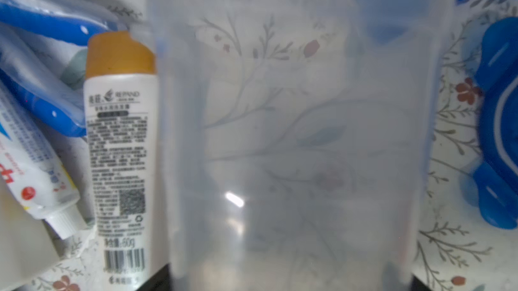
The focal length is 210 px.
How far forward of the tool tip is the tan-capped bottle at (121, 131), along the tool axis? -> approx. 4.3 centimetres
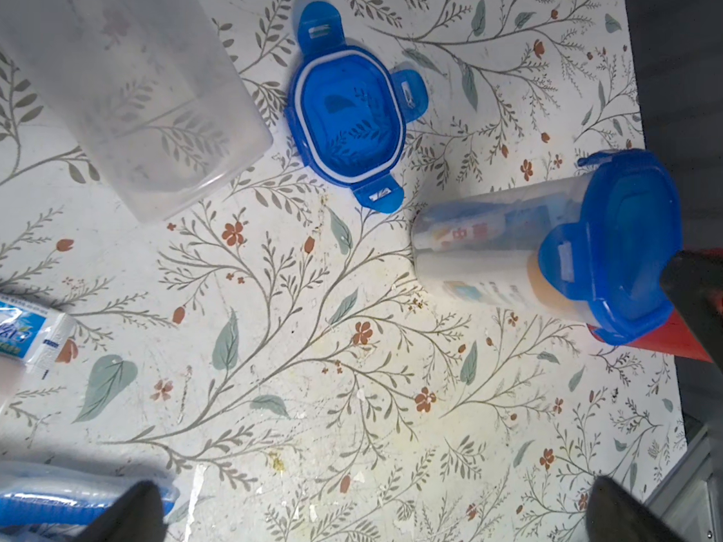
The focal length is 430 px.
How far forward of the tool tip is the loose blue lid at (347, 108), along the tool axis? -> approx. 23.5 centimetres
